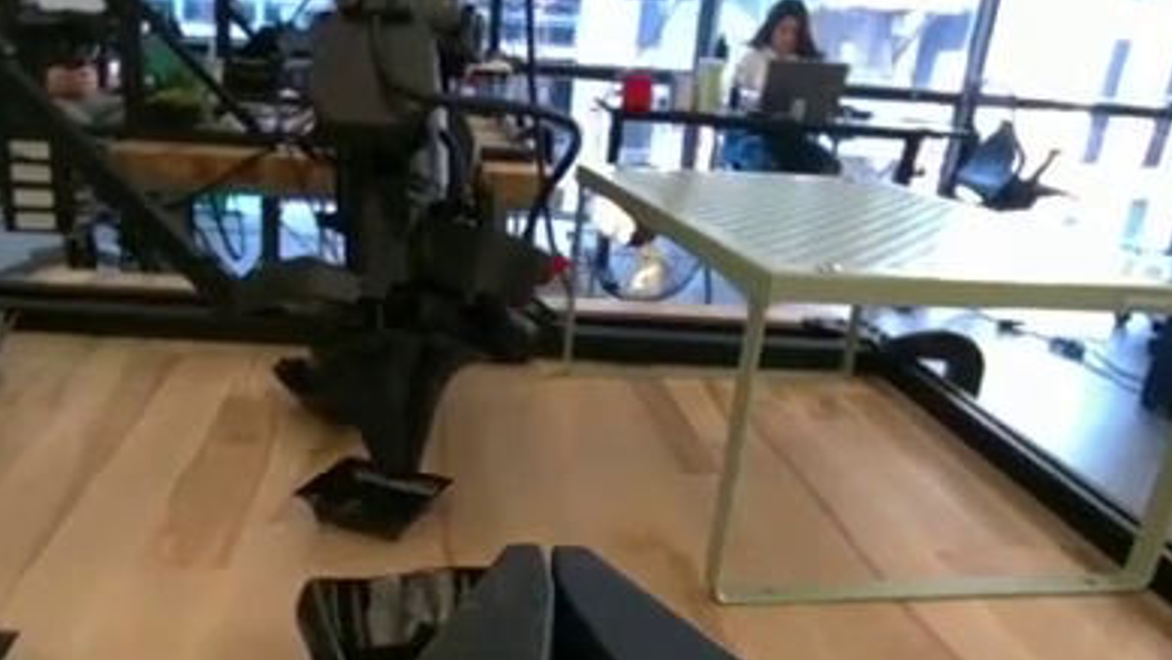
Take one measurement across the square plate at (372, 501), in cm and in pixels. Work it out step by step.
Real span ≈ 6.5 cm
Opposite edges: (309, 485), (427, 510)
Apparent span = √((427 − 309)² + (510 − 485)²) = 121 px
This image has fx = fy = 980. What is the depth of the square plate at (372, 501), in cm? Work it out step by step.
Depth = focal length × real span ÷ apparent span = 980 × 6.5 ÷ 121 = 52.6 cm
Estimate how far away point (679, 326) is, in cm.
79.5
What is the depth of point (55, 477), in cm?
51.7
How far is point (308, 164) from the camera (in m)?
1.699
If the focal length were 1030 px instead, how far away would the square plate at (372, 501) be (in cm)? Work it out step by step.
Depth = focal length × real span ÷ apparent span = 1030 × 6.5 ÷ 121 = 55.3 cm
